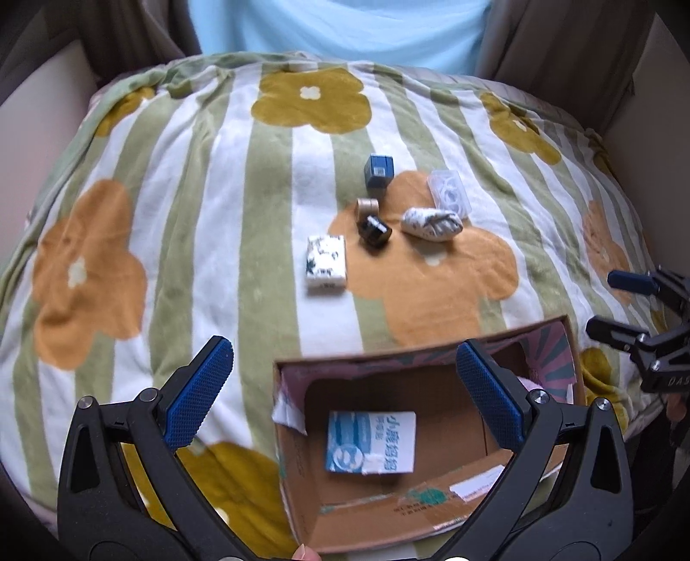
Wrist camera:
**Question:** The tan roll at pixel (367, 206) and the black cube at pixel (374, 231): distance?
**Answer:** approximately 4.2 cm

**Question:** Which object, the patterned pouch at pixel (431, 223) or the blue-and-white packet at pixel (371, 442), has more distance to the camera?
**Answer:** the patterned pouch

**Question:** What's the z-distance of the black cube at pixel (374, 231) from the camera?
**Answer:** approximately 34.4 cm

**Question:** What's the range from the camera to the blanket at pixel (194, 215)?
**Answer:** approximately 33.1 cm

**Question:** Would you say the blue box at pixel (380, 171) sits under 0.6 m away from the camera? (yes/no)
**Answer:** yes

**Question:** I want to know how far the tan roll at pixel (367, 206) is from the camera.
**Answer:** approximately 36.1 cm

